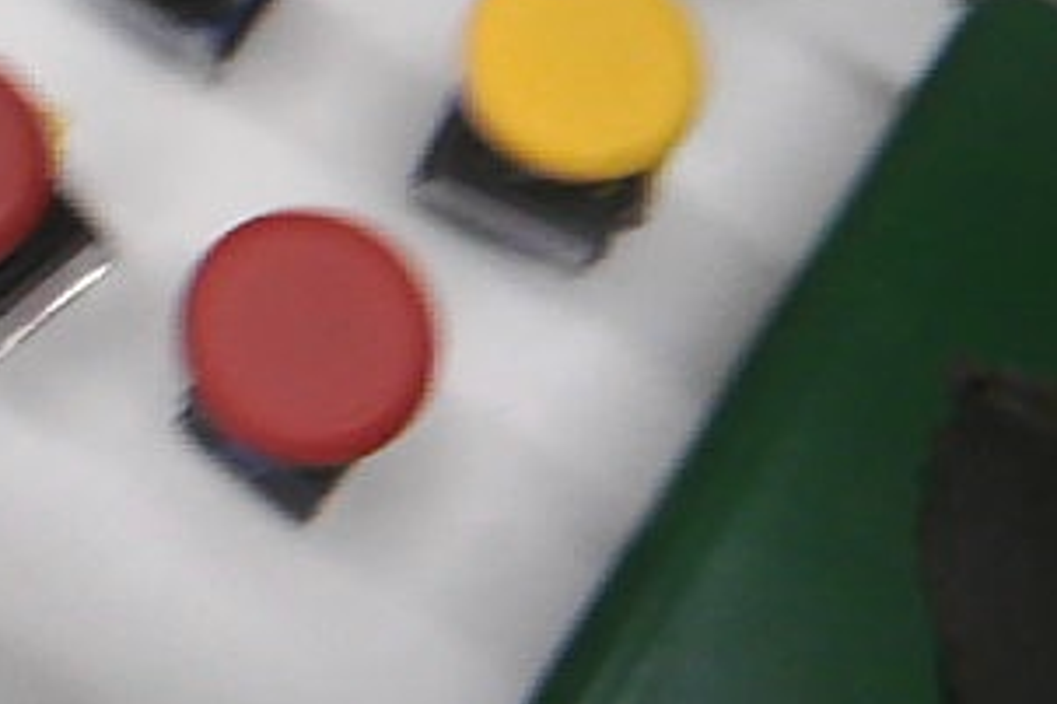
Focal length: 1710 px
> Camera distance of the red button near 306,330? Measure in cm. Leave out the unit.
24.7
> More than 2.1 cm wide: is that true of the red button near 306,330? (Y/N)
Y
